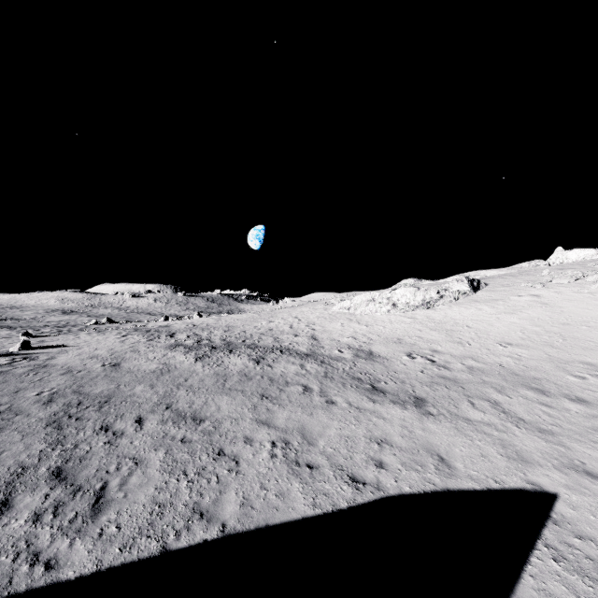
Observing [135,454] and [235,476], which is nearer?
[235,476]

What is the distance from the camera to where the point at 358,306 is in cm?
3322

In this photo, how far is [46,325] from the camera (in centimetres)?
5125

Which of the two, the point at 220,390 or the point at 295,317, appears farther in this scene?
the point at 295,317

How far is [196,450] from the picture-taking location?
909cm

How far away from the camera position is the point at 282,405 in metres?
12.3

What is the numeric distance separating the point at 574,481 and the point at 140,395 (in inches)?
587

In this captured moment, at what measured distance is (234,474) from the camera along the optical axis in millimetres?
8180

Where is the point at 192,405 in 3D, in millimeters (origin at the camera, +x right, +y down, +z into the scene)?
(-4285, 4248, 11977)

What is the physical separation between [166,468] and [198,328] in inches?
1068

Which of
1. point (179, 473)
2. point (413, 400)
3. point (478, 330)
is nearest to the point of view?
point (179, 473)

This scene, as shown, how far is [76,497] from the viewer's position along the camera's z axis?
279 inches

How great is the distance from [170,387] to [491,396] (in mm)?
14378

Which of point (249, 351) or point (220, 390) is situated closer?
point (220, 390)

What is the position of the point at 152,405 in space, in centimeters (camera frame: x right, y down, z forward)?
(-578, 420, 1183)

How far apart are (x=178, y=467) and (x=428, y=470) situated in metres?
7.09

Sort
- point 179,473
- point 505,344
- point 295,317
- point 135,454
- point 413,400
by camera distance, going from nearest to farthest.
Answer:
point 179,473 → point 135,454 → point 413,400 → point 505,344 → point 295,317

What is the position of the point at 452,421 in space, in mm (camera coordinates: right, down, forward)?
(5775, 4617, 11234)

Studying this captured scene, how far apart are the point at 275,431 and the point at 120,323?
183 ft

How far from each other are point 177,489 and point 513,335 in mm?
21417

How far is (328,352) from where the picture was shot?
2008 cm

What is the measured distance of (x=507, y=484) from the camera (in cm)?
810

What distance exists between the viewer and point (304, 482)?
8.01 meters
